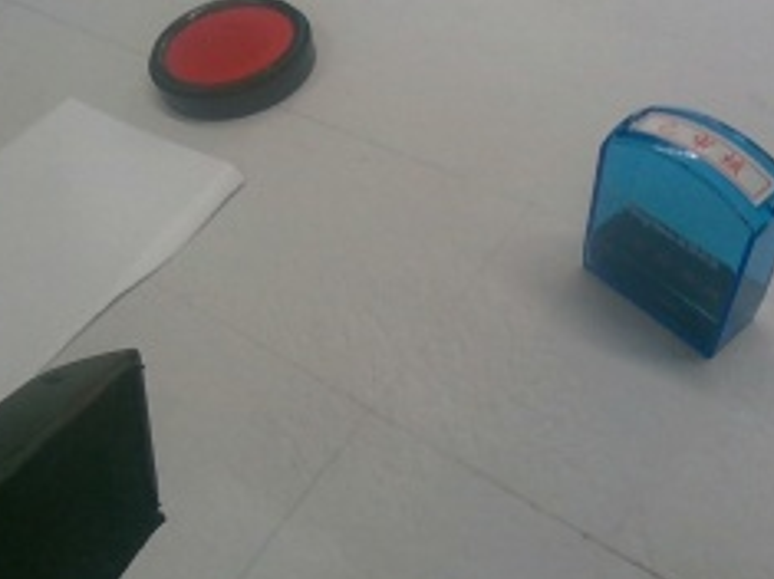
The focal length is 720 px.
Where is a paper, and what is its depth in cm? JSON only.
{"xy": [1, 274], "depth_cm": 25.7}
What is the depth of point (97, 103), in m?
0.308
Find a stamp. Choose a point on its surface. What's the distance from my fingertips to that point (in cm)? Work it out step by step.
Where the fingertips would meet: at (493, 373), depth ≈ 11.2 cm
Stamp: at (693, 231), depth ≈ 17.9 cm
Ahead = object depth − fingertip depth = 17.9 − 11.2 = 6.7 cm
Right of the fingertips ≈ 5.5 cm
Down from the fingertips ≈ -3.1 cm
Total distance = √(ahead² + right² + down²) = √(6.7² + 5.5² + (-3.1)²) = 9.2 cm
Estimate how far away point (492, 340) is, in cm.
21.7
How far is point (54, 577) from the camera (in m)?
0.069
